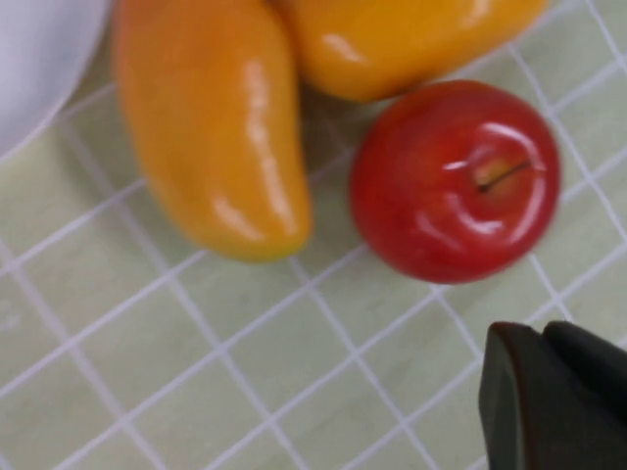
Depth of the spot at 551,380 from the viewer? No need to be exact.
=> About 86 mm.
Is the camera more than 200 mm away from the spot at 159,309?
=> Yes.
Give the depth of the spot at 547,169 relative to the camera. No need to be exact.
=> About 224 mm.
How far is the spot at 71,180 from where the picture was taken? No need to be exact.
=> About 254 mm.
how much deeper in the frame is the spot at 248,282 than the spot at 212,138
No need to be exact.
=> About 58 mm.
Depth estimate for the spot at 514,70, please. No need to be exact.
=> About 283 mm.
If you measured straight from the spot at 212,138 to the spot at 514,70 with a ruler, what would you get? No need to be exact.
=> About 158 mm.
